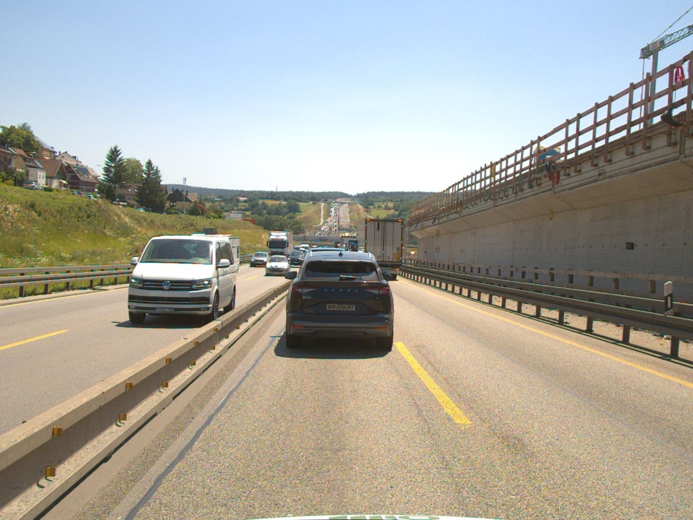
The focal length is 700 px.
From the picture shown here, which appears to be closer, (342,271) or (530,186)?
(342,271)

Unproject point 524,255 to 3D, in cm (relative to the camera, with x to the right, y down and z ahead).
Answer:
(894, -21, 3512)

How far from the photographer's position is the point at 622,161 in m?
20.8

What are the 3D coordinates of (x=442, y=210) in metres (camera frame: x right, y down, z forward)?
(7.39, -3.68, 54.20)

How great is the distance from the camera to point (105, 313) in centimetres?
1773

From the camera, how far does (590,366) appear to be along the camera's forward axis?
10.2 m

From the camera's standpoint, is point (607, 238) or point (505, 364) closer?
point (505, 364)

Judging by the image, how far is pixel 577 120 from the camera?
24.4 m

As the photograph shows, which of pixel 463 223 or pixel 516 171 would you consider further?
pixel 463 223

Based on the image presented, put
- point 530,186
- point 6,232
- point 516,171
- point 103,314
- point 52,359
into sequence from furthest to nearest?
point 6,232 > point 516,171 > point 530,186 > point 103,314 > point 52,359

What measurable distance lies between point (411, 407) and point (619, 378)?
142 inches

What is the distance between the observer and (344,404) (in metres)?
7.35

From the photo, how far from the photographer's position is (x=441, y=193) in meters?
55.3

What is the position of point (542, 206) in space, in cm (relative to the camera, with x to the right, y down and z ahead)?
(867, -226, 3093)

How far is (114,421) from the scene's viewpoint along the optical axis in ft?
18.3

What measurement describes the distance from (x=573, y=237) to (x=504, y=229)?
11233 millimetres

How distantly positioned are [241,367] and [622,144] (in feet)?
50.6

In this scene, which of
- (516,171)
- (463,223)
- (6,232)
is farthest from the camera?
(6,232)

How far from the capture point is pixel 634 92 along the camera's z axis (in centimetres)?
1991

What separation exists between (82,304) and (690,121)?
17.2 m

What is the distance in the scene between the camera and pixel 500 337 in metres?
14.0

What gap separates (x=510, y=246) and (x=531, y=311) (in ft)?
55.0

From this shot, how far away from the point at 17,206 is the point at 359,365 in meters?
69.4
